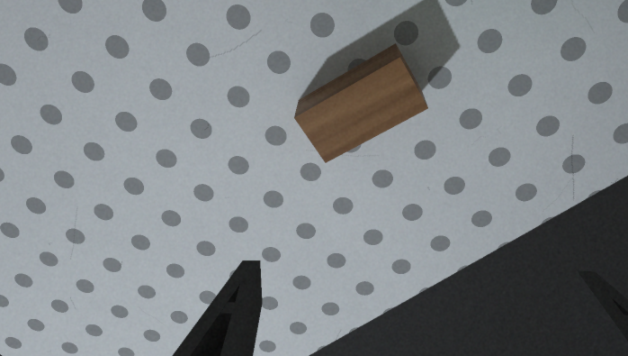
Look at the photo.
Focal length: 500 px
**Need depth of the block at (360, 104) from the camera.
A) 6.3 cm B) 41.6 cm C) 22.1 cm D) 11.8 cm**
C)

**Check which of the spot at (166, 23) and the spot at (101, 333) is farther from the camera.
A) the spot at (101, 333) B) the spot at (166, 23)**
A)

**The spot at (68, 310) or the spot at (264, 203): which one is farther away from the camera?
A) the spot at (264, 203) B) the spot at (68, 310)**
B)

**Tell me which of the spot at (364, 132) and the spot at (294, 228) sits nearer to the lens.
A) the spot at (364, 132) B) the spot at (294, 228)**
A)

